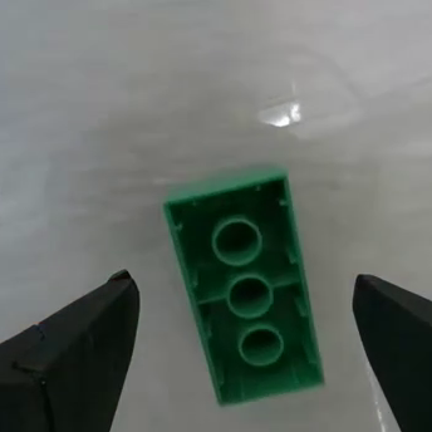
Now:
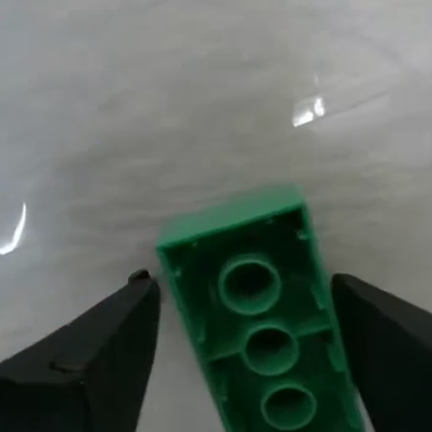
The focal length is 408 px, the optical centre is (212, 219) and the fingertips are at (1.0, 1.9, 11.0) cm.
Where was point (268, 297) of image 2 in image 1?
[252, 251]
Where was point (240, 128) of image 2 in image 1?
[226, 119]
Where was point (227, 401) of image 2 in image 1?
[211, 337]
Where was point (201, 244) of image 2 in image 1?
[200, 204]
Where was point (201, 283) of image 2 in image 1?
[198, 237]
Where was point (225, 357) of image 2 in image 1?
[213, 301]
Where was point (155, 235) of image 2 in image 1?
[157, 200]
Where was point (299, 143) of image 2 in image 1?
[276, 140]
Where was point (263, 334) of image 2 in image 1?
[245, 283]
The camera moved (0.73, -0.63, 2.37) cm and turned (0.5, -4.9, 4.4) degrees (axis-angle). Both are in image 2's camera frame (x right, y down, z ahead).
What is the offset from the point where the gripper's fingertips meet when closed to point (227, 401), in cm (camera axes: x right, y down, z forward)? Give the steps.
Match in image 1: (211, 337)
Lens distortion: small
With the camera's turn undone = (211, 337) rotated by (-0.5, 4.9, -4.4) degrees = (255, 340)
Shift in y = 340 − 401 = -61 px
Pixels from centre = 340 − 219 = 121 px
Depth = (focal length × move down − pixels from centre × move ahead) ÷ shift = (408 × (-0.63) − 121 × 2.37) ÷ (-61) = (-257.04 − 286.77) ÷ (-61) = -543.81 ÷ (-61) = 8.9 cm
Right of the camera = (x − centre x) × depth ÷ focal length = (227 − 212) × 8.9 ÷ 408 = 0.3 cm
Down from the camera = (y − centre y) × depth ÷ focal length = (401 − 219) × 8.9 ÷ 408 = 4.0 cm
Offset = (right, down, depth) − fingertips = (0.3, 4.0, 8.9) − (1.0, 1.9, 11.0) = (-0.7, 2.1, -2.1) cm
Between the fingers? maybe
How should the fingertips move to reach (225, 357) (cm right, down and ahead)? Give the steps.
Match in image 1: (213, 301)
Lens distortion: small
With the camera's turn undone = (213, 301) rotated by (-0.5, 4.9, -4.4) degrees = (254, 303)
Shift in y = 303 − 357 = -54 px
Pixels from centre = 303 − 219 = 84 px
Depth = (focal length × move down − pixels from centre × move ahead) ÷ shift = (408 × (-0.63) − 84 × 2.37) ÷ (-54) = (-257.04 − 199.08) ÷ (-54) = -456.12 ÷ (-54) = 8.4 cm
Right of the camera = (x − centre x) × depth ÷ focal length = (225 − 212) × 8.4 ÷ 408 = 0.3 cm
Down from the camera = (y − centre y) × depth ÷ focal length = (357 − 219) × 8.4 ÷ 408 = 2.8 cm
Offset = (right, down, depth) − fingertips = (0.3, 2.8, 8.4) − (1.0, 1.9, 11.0) = (-0.7, 0.9, -2.6) cm
Between the fingers? maybe
